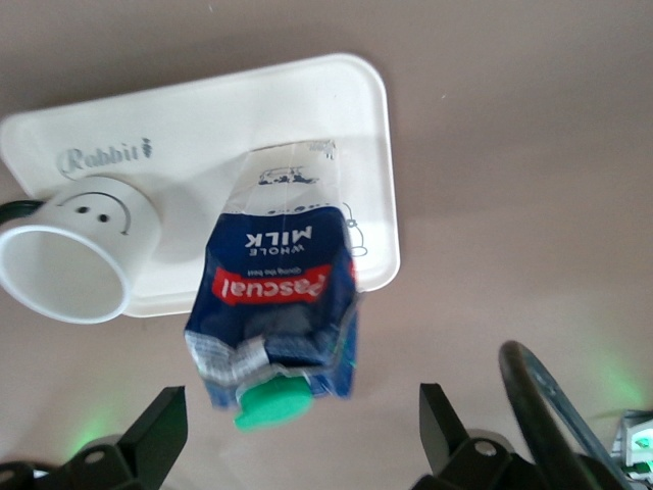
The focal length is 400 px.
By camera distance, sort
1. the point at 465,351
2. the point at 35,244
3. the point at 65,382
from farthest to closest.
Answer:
the point at 65,382, the point at 465,351, the point at 35,244

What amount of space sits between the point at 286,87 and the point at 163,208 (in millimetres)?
156

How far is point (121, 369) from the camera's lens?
0.499m

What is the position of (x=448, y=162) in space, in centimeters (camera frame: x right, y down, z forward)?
(9.9, -6.9, 32.6)

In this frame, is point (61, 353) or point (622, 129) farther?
point (61, 353)

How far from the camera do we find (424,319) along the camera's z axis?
0.436 metres

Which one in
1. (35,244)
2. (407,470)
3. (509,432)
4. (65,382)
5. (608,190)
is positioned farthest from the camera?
(407,470)

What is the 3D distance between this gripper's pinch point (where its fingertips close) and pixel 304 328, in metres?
0.027

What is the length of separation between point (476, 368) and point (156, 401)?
0.436 m

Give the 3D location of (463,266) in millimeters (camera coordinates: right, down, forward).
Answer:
(134, 20, 392)

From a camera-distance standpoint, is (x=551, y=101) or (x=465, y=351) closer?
(x=551, y=101)

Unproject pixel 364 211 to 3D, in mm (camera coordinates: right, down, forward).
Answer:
(32, -31, 350)

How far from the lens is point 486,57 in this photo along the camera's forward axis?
278 millimetres

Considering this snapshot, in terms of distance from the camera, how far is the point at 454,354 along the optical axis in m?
0.471

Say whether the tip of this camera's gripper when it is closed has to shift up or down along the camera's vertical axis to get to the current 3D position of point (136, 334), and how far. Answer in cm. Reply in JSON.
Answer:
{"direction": "down", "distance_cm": 4.3}

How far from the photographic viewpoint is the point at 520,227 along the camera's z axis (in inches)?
14.26

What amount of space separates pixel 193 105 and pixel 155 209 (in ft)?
0.345

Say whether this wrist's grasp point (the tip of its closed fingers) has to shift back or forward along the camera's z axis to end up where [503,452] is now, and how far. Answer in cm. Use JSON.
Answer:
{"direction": "back", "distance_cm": 6.2}

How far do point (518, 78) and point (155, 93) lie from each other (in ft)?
0.879

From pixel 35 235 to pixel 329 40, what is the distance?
26.4 cm

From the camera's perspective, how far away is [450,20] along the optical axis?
10.42 inches

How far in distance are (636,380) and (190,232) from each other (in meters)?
0.564

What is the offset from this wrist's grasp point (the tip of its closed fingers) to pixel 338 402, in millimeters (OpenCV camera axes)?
(23, 152, 369)

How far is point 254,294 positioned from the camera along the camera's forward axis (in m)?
0.175

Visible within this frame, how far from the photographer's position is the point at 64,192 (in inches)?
12.43

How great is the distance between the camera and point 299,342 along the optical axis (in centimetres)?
15.5
